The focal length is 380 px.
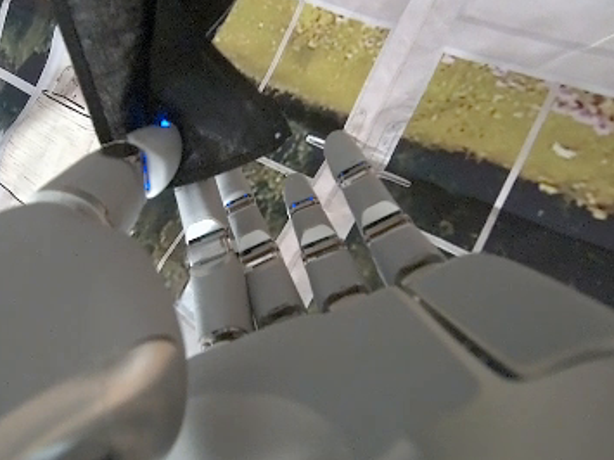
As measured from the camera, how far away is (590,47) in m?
0.290

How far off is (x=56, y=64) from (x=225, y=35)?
21.3 cm

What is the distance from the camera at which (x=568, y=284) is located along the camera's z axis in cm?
25.4

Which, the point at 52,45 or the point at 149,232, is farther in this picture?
the point at 52,45

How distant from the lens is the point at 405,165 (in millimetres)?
294

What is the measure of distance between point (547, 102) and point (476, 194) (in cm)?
7.3

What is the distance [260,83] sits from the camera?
12.82 inches

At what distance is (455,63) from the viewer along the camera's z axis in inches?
11.99

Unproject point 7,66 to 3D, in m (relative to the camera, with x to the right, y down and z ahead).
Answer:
(-0.359, -0.181, 0.402)

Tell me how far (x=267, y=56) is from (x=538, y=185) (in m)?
0.216

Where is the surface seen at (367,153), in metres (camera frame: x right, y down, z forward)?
(0.042, -0.053, 0.302)

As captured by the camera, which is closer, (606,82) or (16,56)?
(606,82)

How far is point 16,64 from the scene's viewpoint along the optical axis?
40.0 cm

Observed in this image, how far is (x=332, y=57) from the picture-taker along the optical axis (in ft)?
1.047

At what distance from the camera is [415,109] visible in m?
0.303

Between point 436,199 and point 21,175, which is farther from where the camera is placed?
point 21,175

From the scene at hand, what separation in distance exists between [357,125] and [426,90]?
0.053 metres
